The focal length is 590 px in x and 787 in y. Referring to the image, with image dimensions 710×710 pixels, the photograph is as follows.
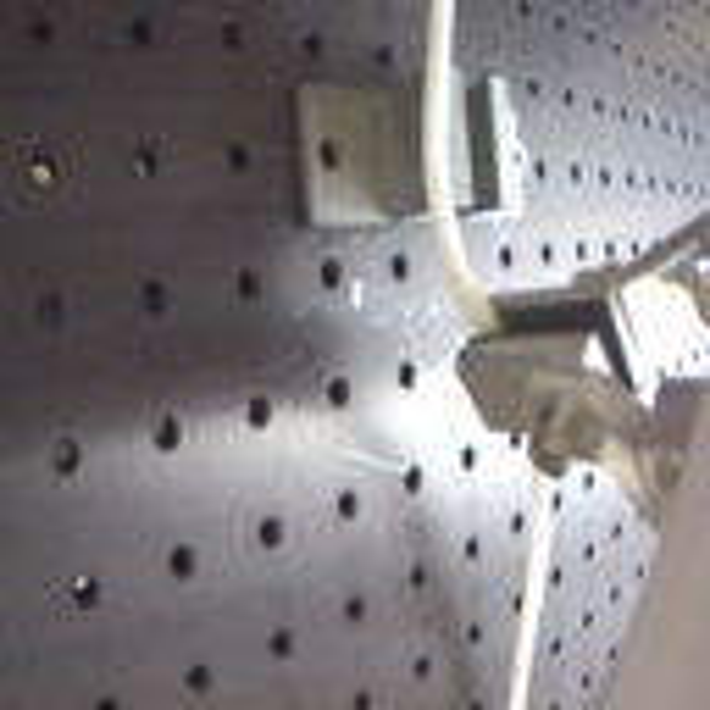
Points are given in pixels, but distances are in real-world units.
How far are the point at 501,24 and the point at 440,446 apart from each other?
118 millimetres

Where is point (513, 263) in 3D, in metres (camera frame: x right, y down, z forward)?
(0.054, -0.026, 0.202)

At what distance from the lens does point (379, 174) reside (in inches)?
6.39

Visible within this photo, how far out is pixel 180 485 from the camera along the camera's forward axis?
0.135 metres

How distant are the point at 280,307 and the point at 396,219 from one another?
0.039 meters

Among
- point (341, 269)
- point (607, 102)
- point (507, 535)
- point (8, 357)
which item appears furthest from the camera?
point (607, 102)

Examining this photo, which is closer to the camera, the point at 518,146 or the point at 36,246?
the point at 36,246

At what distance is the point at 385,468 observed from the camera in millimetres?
170

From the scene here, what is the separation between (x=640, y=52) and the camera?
263 mm

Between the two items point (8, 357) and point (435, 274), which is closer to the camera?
point (8, 357)

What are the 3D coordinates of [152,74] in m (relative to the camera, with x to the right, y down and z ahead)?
(-0.050, -0.051, 0.128)

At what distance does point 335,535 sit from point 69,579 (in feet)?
0.238

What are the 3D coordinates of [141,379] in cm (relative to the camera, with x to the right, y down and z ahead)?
(-5.1, 0.4, 12.9)

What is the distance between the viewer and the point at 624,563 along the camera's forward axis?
10.09 inches

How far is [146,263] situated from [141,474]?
3.7 cm

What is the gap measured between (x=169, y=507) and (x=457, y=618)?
0.104 metres

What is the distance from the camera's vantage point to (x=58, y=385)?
118mm

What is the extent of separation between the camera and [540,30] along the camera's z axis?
212mm

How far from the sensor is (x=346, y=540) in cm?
16.2

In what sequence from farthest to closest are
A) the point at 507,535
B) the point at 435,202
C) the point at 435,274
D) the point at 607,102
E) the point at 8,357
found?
the point at 607,102
the point at 507,535
the point at 435,274
the point at 435,202
the point at 8,357

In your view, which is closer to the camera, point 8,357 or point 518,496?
point 8,357

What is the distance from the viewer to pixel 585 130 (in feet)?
0.753

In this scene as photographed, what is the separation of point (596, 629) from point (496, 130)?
0.182 m
